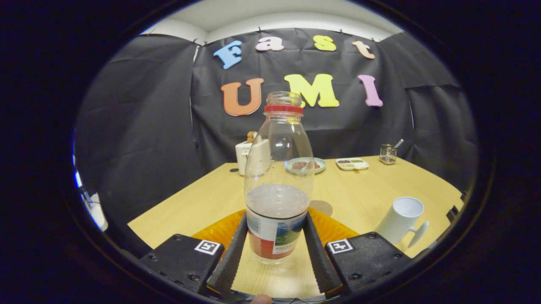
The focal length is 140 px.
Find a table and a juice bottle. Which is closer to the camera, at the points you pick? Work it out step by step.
Table: at (359, 190), depth ≈ 36.5 cm
Juice bottle: at (277, 185), depth ≈ 9.9 cm
Comparison: 9.9 < 36.5
Answer: juice bottle
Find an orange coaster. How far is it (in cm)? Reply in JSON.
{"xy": [215, 232], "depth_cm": 9.4}
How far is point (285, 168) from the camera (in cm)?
9.9
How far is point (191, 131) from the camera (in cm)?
86.6
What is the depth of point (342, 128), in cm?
79.9
